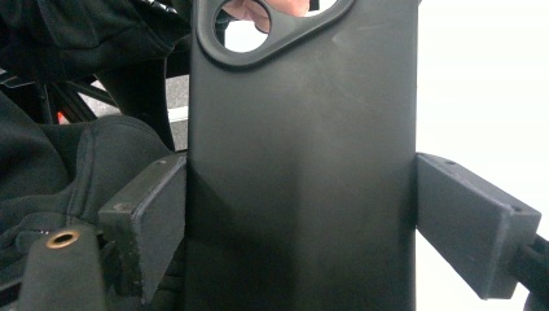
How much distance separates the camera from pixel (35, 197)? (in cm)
18.6 cm.
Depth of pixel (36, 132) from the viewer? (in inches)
9.2 in.
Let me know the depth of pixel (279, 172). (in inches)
3.2 in.
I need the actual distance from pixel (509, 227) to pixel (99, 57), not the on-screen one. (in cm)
33.0 cm.
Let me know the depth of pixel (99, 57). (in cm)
27.5 cm.
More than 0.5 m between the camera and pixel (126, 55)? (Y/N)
N.
